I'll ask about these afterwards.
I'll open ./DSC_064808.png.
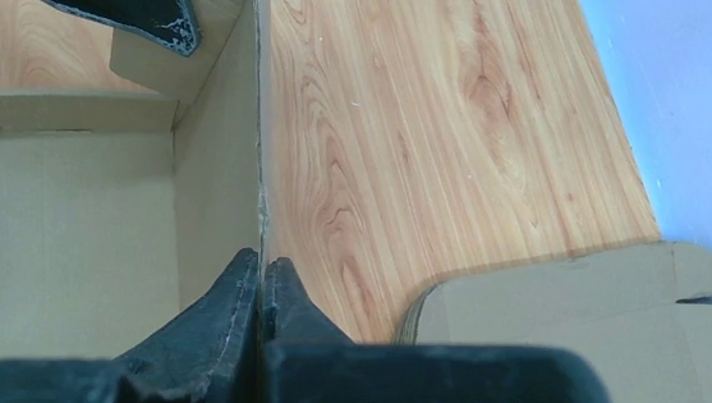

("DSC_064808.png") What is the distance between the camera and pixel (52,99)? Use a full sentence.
The estimated depth of pixel (52,99) from the camera is 336 mm.
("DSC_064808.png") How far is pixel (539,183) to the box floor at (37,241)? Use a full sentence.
The Euclidean distance from pixel (539,183) to the box floor at (37,241) measures 440 mm.
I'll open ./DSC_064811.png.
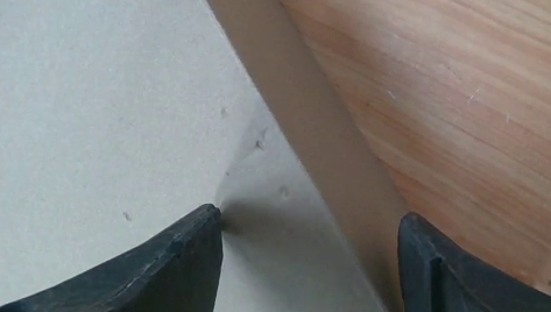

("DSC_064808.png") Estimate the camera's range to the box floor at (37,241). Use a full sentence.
The range from the camera to the box floor at (37,241) is 356 mm.
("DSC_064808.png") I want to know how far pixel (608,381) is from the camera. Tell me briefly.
The camera is separated from pixel (608,381) by 516 mm.
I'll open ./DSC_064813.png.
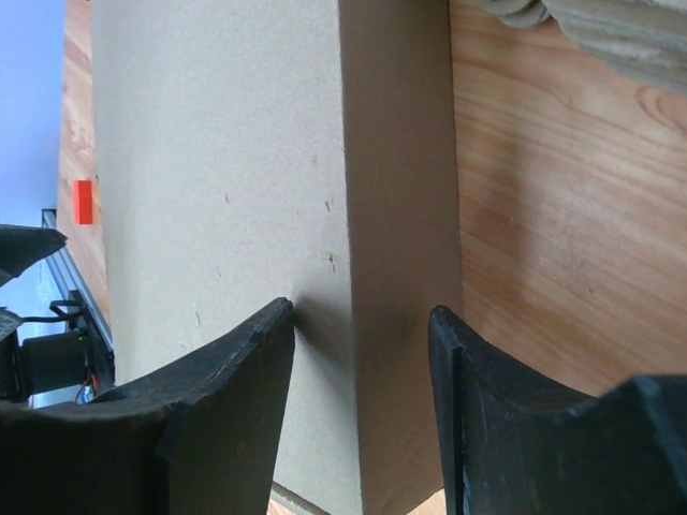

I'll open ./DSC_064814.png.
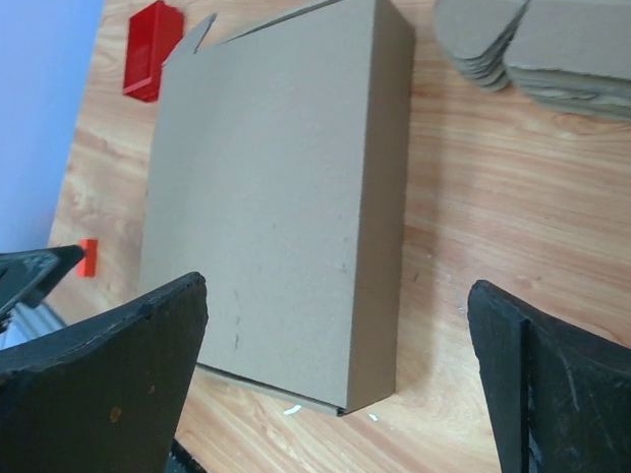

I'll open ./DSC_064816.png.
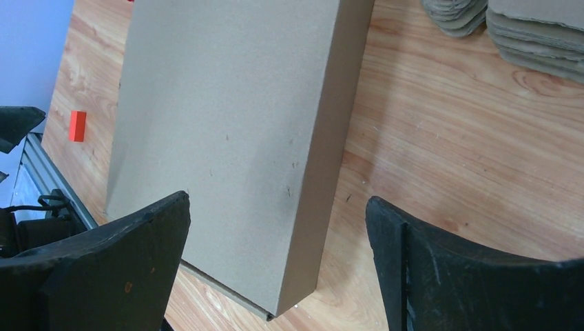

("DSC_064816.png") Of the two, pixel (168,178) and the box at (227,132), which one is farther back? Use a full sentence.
Looking at pixel (168,178) and the box at (227,132), the one further back is pixel (168,178).
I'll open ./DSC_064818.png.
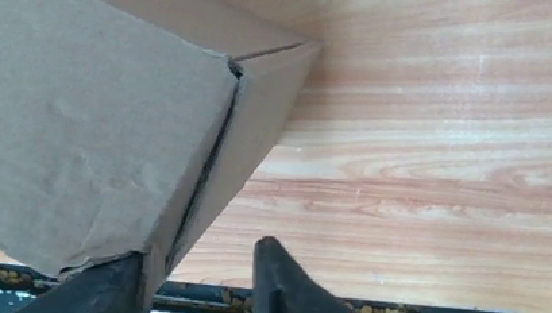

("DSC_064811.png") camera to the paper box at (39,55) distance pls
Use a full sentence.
Looking through the camera, the paper box at (39,55) is about 184 mm away.
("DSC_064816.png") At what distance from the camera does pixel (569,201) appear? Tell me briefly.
The camera depth at pixel (569,201) is 158 mm.
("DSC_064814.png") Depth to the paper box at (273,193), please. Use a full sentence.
The camera is separated from the paper box at (273,193) by 299 mm.
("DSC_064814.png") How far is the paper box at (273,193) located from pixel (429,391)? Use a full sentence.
The paper box at (273,193) and pixel (429,391) sit about 166 mm from each other.
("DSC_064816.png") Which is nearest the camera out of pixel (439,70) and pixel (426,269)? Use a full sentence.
Checking pixel (439,70) against pixel (426,269), the one with less depth is pixel (426,269).
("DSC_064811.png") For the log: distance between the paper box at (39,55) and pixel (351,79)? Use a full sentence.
Measured in 3D, the distance from the paper box at (39,55) to pixel (351,79) is 112 mm.
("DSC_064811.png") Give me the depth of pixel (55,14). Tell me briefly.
Measured from the camera, pixel (55,14) is 176 mm away.
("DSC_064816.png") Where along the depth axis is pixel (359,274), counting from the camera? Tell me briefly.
The camera sees pixel (359,274) at a depth of 220 mm.
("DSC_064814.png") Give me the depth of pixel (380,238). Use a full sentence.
As far as I can tell, pixel (380,238) is 273 mm from the camera.
